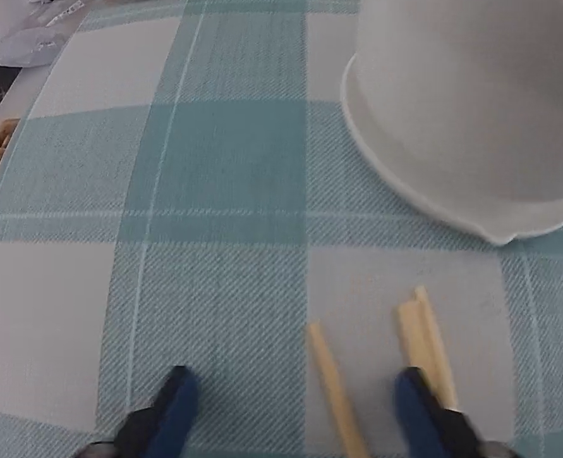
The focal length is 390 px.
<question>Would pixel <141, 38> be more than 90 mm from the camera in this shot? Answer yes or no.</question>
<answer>yes</answer>
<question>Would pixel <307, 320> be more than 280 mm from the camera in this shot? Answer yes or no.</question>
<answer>no</answer>
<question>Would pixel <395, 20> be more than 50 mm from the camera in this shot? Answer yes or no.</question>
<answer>yes</answer>
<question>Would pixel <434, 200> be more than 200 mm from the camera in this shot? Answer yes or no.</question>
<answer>no</answer>
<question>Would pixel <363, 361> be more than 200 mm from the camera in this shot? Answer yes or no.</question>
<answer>no</answer>
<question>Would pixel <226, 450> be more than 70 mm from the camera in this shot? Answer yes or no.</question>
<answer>yes</answer>
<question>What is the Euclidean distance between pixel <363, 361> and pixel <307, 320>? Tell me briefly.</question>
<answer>Around 23 mm.</answer>
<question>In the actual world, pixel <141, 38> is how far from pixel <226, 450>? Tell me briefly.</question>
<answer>Best guess: 208 mm.</answer>
